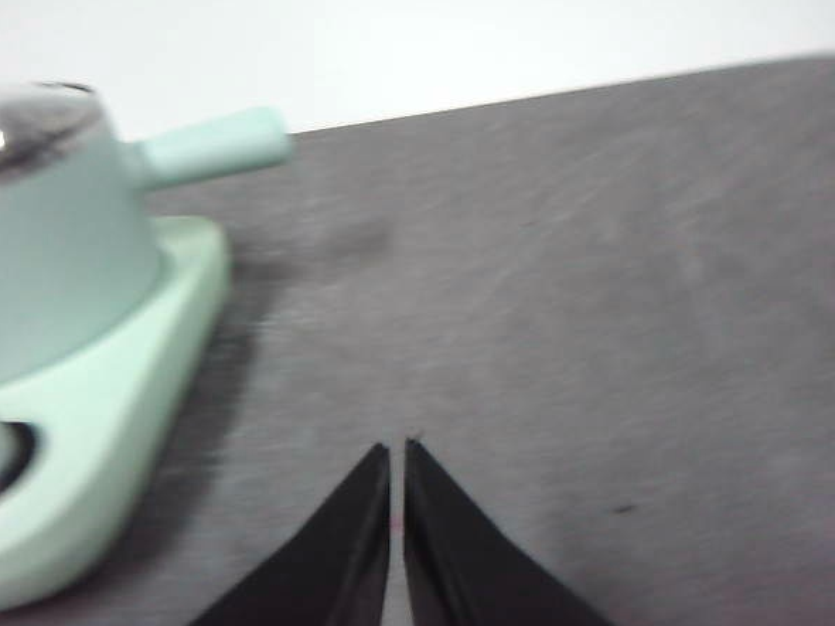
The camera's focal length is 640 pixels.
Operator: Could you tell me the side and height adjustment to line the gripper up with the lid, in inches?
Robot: I'd say 6.0 in to the left and 1.6 in up.
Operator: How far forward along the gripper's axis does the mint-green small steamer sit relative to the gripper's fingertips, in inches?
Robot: Roughly 6.5 in ahead of the tips.
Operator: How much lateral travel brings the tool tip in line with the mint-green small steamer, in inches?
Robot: Roughly 5.6 in to the left for the mint-green small steamer.
